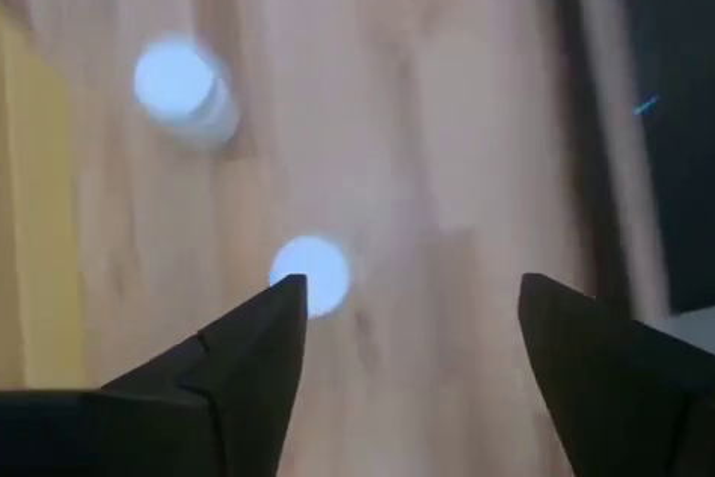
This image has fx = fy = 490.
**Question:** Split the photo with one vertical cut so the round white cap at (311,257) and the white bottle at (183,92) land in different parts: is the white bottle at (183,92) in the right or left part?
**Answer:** Left

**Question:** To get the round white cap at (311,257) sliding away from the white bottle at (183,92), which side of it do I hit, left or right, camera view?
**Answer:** Left

